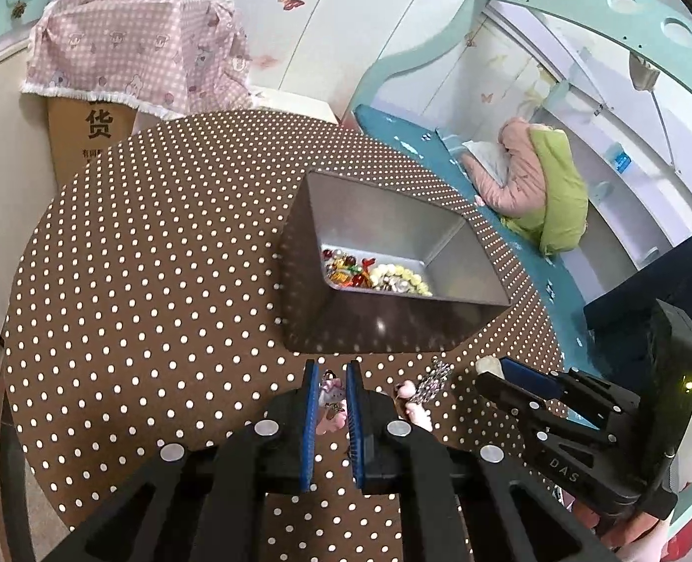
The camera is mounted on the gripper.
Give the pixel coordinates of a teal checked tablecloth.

No teal checked tablecloth in view, so I can't say.

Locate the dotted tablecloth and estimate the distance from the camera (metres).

x=158, y=296, 0.162 m

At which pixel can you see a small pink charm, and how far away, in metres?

x=331, y=395, 0.130 m

